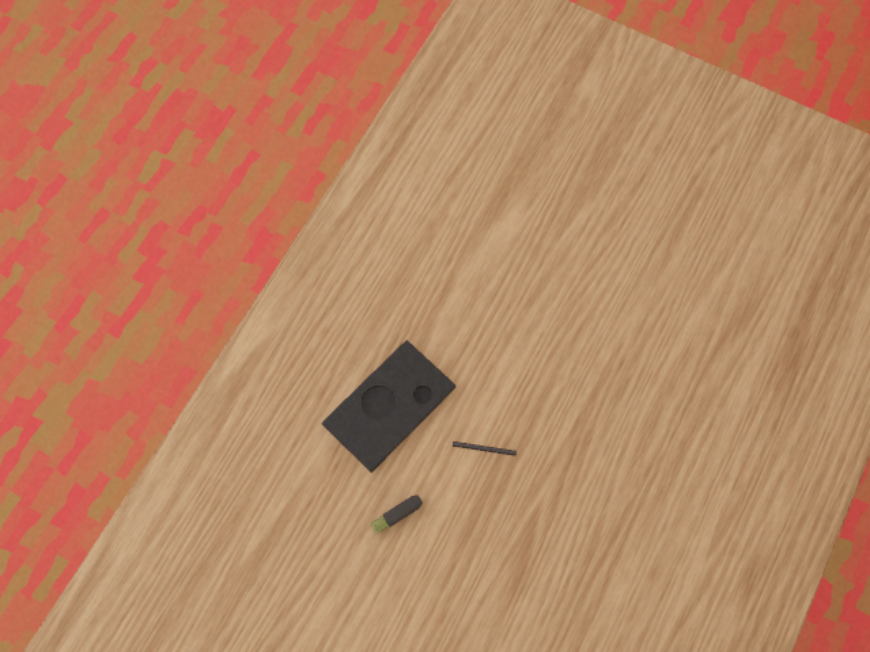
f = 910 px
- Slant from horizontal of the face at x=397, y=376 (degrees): 0°
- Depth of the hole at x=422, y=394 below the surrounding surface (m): 0.007 m
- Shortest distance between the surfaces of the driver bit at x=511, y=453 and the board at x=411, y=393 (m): 0.038 m
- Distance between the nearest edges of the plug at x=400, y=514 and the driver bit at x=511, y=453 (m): 0.062 m
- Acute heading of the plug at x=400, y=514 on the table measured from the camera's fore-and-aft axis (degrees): 57°
